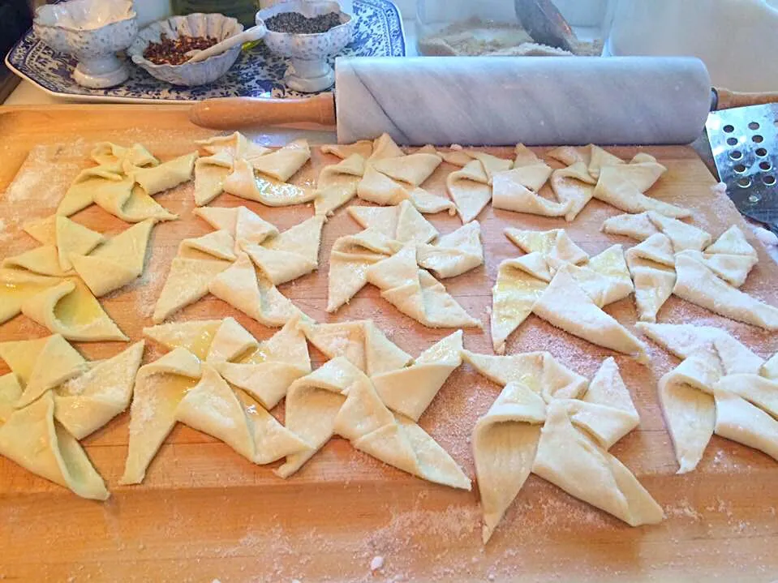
closer one? the raw dough pinwheel at pixel (x=556, y=436) / the rolling pin wooden handle at pixel (x=262, y=111)
Answer: raw dough pinwheel
Estimate the actual length of the rolling pin wooden handle at pixel (x=262, y=111). (in cm)
Answer: 9.9
Does the raw dough pinwheel at pixel (x=556, y=436) fit in 24 cm of space side to side? Answer yes or no.
Answer: yes
